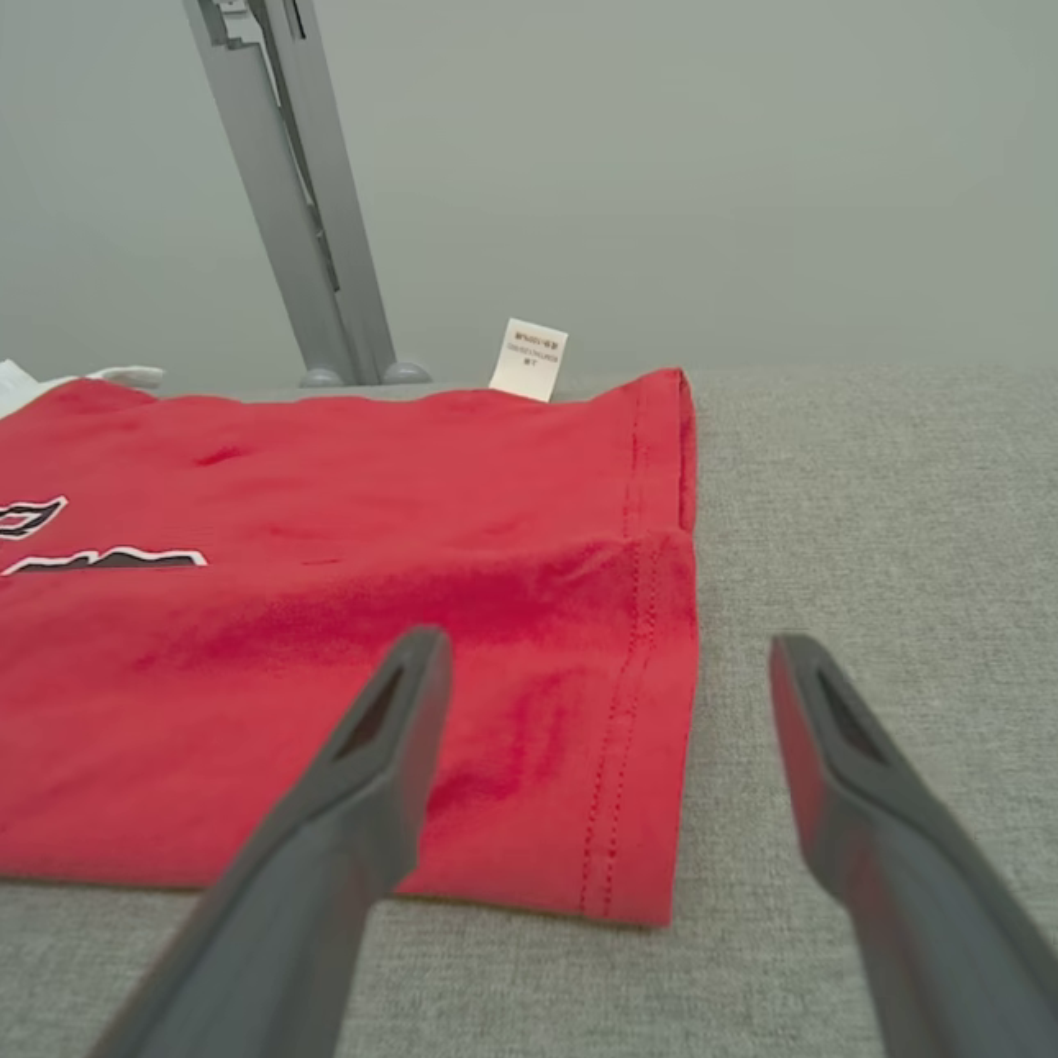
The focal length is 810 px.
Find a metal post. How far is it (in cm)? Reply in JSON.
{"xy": [304, 182], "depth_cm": 57.9}
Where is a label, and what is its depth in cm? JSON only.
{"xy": [529, 360], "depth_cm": 33.6}
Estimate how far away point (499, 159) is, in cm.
56.3
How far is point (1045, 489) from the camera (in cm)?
27.2
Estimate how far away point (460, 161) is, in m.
0.56
